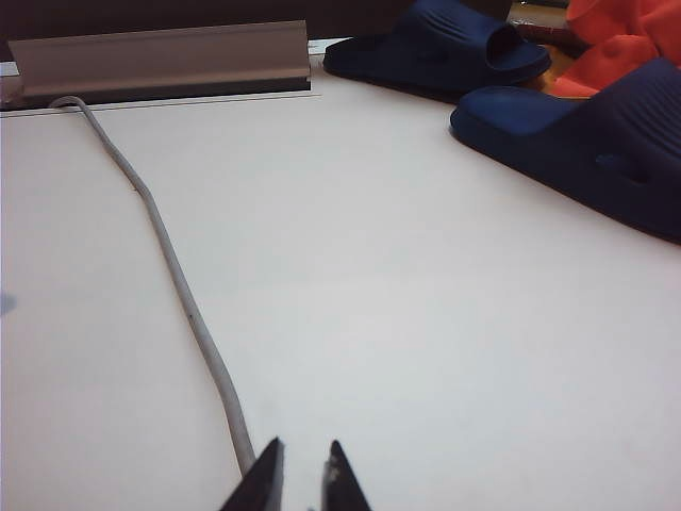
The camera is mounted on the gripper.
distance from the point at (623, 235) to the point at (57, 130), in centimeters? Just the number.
53.6
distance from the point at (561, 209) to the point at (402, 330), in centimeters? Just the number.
17.1
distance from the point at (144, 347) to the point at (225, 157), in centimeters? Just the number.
22.8
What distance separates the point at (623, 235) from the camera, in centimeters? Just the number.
32.5
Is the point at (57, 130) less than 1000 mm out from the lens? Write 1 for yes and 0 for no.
1
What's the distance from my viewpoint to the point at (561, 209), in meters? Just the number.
0.354
